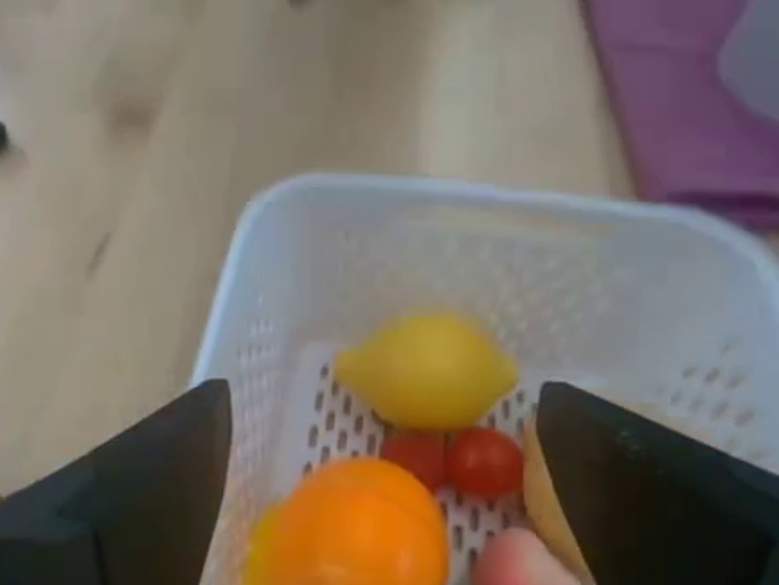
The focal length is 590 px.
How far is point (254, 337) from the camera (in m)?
0.191
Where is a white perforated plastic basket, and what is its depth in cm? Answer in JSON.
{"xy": [632, 296], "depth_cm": 19.4}
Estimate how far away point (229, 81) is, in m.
0.335
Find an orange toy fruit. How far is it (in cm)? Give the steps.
Location: (360, 549)
Edges: (272, 553), (447, 553)
Size in the image = 447 - 272 = 175 px
Real size ≈ 5.1 cm
Distance from the camera = focal length · real size / size in the image = 590 · 5.1 / 175 = 17.2 cm
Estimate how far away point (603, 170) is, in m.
0.297
